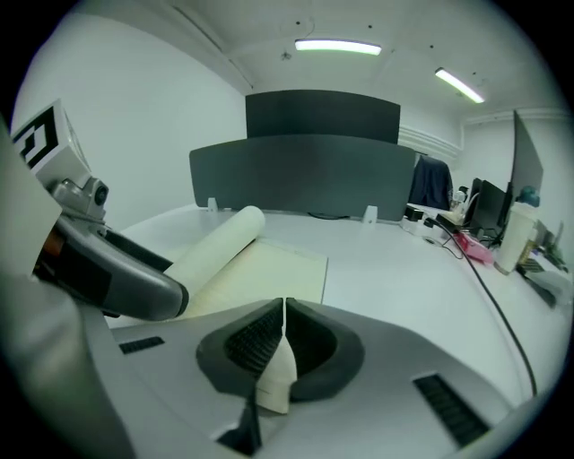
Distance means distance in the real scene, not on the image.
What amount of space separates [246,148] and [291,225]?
11.59 inches

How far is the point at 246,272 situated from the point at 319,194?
0.321 m

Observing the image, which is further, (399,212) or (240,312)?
(399,212)

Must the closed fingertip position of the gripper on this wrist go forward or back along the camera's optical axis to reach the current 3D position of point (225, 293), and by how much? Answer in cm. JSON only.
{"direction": "forward", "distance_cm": 6.0}

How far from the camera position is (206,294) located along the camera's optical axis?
0.162m

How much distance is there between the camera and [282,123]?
421mm

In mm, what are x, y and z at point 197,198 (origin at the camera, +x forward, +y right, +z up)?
(508, -383, 148)

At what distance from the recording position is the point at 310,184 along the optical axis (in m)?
0.401

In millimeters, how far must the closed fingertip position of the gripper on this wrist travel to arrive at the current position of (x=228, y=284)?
111

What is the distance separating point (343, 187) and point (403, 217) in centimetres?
23.2

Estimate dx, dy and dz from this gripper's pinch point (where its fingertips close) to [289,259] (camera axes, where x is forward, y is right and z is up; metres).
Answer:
(0.130, 0.011, 0.006)

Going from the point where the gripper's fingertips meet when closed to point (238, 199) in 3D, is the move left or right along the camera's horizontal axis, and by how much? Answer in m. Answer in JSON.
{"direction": "left", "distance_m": 0.174}

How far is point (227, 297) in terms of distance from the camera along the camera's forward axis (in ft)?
0.532

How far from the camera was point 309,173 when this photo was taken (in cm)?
38.7

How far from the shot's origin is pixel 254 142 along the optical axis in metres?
0.377

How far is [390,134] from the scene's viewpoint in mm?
375

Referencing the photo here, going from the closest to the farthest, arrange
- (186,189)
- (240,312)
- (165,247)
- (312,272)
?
(240,312) → (312,272) → (165,247) → (186,189)

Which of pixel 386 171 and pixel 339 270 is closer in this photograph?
pixel 339 270

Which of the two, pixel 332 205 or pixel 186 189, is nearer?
pixel 332 205

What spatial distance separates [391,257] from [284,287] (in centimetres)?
22.2

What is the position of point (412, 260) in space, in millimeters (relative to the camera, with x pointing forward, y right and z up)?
(217, 259, -57)

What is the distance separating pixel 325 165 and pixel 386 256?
0.966 feet

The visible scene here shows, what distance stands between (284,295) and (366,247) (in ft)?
0.687

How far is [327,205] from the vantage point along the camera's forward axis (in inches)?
16.49

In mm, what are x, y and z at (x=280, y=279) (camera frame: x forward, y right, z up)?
(194, -10, -69)

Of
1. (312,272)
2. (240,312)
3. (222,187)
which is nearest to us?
(240,312)

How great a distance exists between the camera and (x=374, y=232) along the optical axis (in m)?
0.340
